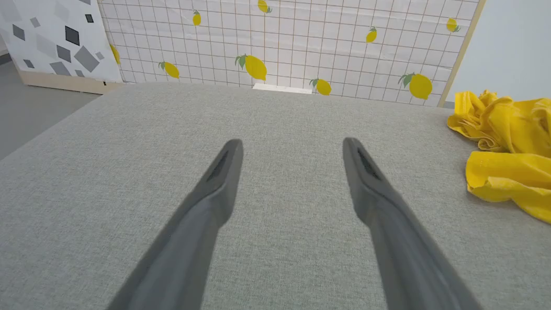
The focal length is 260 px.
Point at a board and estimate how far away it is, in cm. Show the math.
Position in the image: (290, 18)
Opposite edges: (105, 27), (474, 27)
Size in the image = 474 - 105 = 369 px
Real size ≈ 123.9 cm
Depth = focal length * real size / size in the image = 260 * 123.9 / 369 = 87.3 cm
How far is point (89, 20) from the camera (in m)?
0.907
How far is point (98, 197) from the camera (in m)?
0.226
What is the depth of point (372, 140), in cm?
30.7
